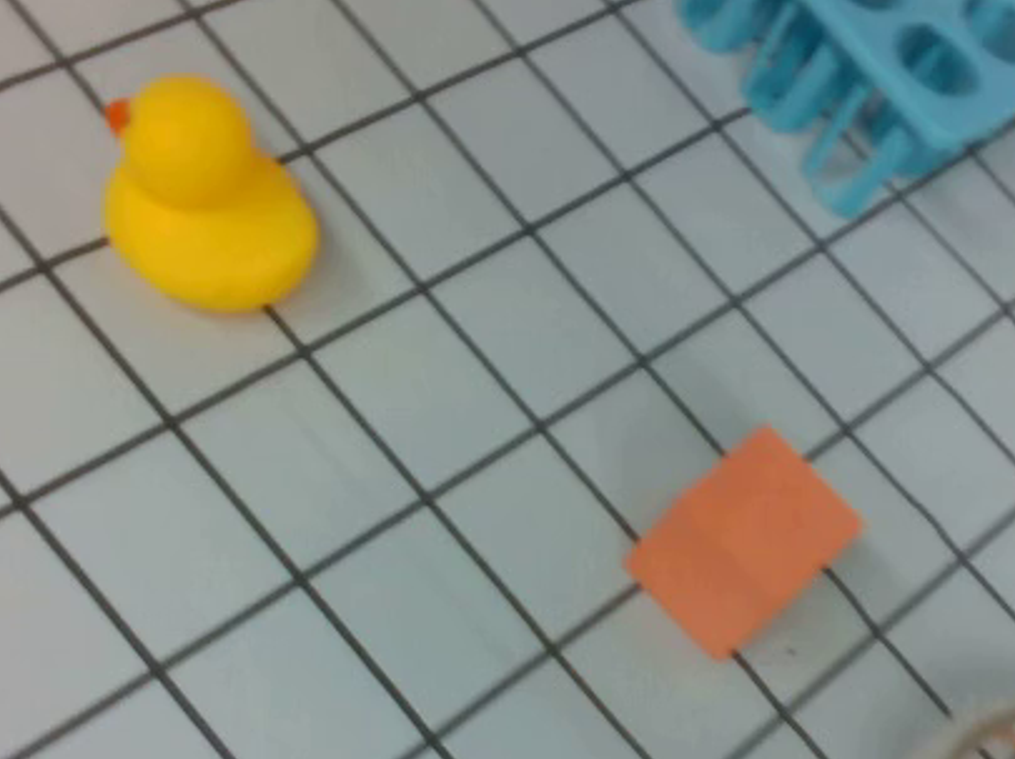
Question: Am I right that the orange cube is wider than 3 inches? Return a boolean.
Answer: False

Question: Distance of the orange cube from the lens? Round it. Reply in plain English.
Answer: Maybe 14 inches.

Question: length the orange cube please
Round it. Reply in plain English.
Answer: I'd say 2 inches.

